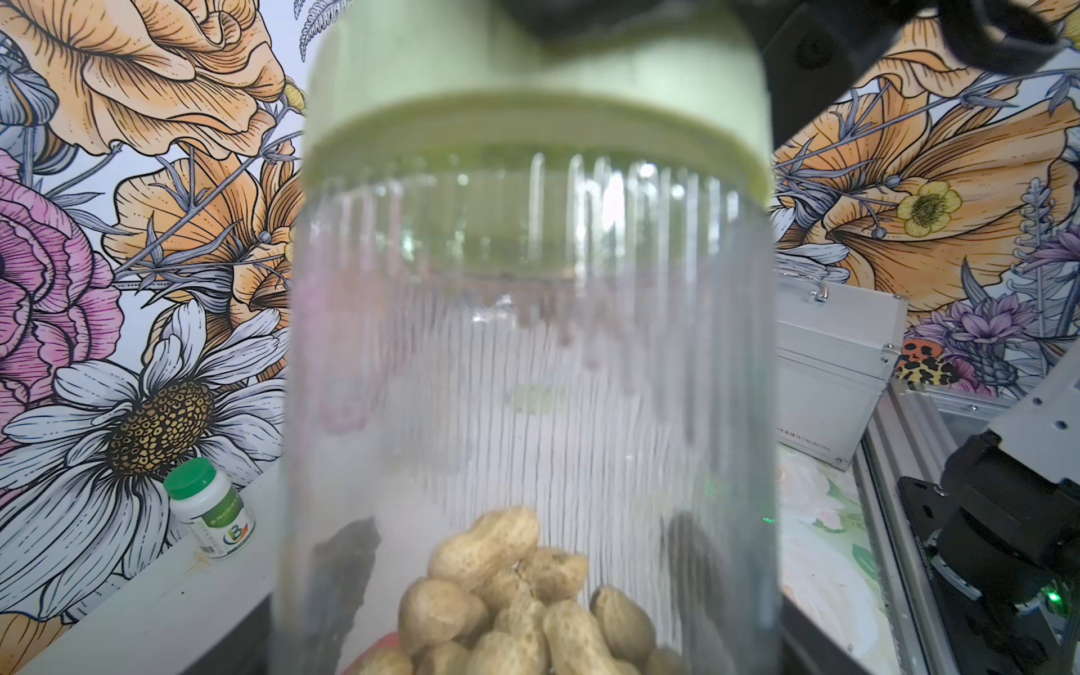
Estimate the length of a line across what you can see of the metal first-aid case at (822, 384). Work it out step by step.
Actual span ≈ 21.1 cm
Opposite edges: (807, 452), (845, 285)
Span in pixels = √((845 - 807)² + (452 - 285)²) = 171 px
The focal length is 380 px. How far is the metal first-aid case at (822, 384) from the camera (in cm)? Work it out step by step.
Distance = focal length · actual span / span in pixels = 380 · 21.1 / 171 = 46.9 cm
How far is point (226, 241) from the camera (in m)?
0.454
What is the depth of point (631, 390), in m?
0.074
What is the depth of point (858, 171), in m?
0.511
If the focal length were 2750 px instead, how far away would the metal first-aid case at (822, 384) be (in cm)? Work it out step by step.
Distance = focal length · actual span / span in pixels = 2750 · 21.1 / 171 = 339.3 cm
